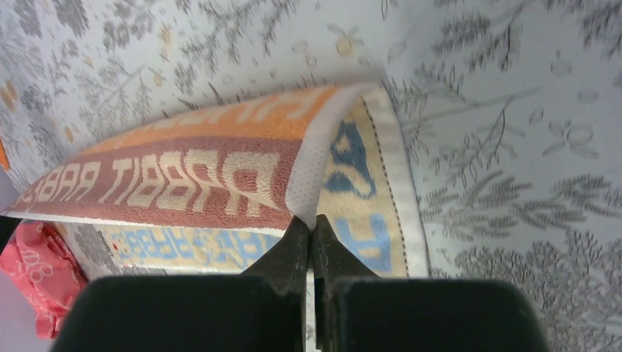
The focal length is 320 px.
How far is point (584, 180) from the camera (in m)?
0.138
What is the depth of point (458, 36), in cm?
14.2
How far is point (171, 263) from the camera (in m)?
0.389
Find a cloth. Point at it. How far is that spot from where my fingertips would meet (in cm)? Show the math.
Where the fingertips would meet: at (311, 217), depth ≈ 14.9 cm
Cloth: at (37, 260), depth ≈ 58.5 cm
Ahead = object depth - fingertip depth = 58.5 - 14.9 = 43.6 cm
Right of the fingertips ≈ -51.2 cm
Down from the fingertips ≈ 13.2 cm
Distance = √(ahead² + right² + down²) = √(43.6² + (-51.2)² + 13.2²) = 68.5 cm
